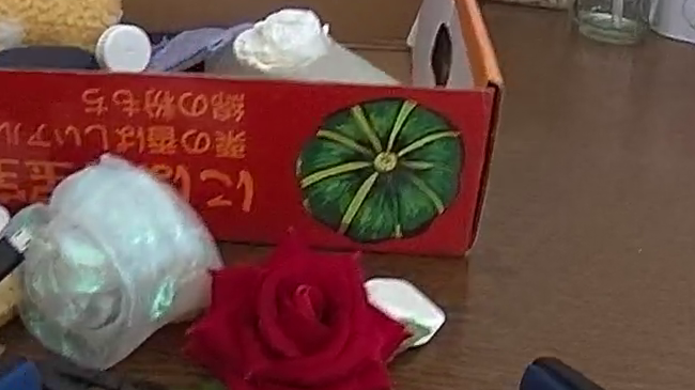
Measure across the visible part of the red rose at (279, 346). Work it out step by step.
True size ≈ 4.8 cm
Edge pixels: (224, 383), (365, 292)
Apparent size = √((365 - 224)² + (383 - 292)²) = 168 px
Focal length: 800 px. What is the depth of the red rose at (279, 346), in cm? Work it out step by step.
Distance from the camera = focal length · true size / apparent size = 800 · 4.8 / 168 = 22.9 cm
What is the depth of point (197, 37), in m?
0.476
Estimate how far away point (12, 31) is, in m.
0.428
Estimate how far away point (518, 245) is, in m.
0.310
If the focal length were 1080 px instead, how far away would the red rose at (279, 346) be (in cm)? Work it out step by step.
Distance from the camera = focal length · true size / apparent size = 1080 · 4.8 / 168 = 30.9 cm
